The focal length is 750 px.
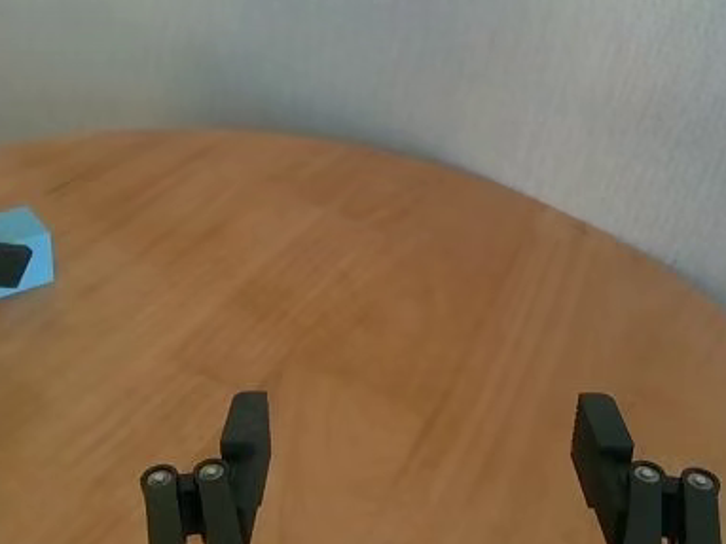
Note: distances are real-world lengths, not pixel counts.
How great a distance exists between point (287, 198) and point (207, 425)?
0.20 meters

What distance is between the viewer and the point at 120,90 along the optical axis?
32.29 inches

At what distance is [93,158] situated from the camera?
49.6 cm

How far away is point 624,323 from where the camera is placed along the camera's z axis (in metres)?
0.43

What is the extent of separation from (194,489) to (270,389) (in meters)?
0.21

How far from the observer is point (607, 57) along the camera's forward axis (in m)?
0.46

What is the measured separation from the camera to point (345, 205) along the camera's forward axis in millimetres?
492

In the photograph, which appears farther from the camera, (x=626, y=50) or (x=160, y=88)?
(x=160, y=88)

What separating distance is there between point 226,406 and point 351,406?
0.06 m

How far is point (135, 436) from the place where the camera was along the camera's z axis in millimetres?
315

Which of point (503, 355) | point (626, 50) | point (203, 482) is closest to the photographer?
point (203, 482)

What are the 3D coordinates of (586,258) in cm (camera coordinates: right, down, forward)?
(14.4, -0.9, 47.9)

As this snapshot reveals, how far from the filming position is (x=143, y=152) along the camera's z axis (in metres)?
0.51

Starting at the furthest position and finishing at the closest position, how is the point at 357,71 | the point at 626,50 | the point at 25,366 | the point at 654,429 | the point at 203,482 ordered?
the point at 357,71
the point at 626,50
the point at 654,429
the point at 25,366
the point at 203,482

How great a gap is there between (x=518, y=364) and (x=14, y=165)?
13.21 inches

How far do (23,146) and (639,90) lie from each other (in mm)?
403

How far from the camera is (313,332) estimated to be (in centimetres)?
38.5

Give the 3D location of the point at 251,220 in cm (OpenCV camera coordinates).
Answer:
(-6.9, -3.2, 46.3)

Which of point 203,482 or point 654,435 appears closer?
point 203,482

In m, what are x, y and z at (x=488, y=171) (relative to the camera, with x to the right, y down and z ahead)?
(0.093, -0.075, 0.555)

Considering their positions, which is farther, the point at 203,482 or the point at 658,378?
the point at 658,378

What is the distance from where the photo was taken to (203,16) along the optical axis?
689 millimetres

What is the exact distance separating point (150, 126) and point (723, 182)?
58.7 centimetres
